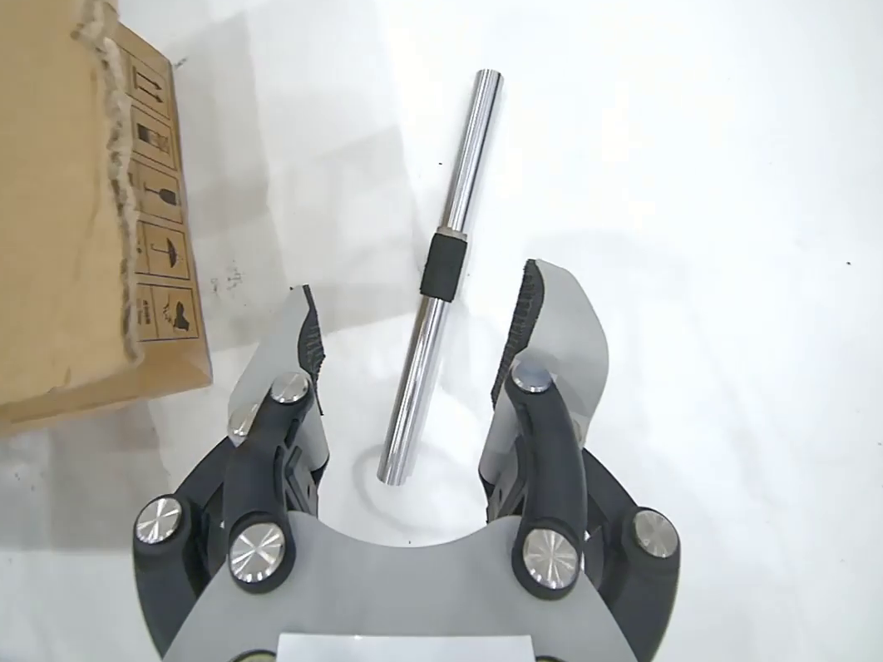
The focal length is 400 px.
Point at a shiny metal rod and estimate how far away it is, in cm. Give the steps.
Position in the image: (457, 189)
Endpoints: (390, 484), (492, 70)
Apparent size = sqrt((492 - 390)**2 + (484 - 70)**2) = 426 px
Real size ~ 22.2 cm
Depth = focal length * real size / apparent size = 400 * 22.2 / 426 = 20.8 cm
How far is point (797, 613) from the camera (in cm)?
16.4
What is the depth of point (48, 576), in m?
0.268
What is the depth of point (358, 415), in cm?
22.3
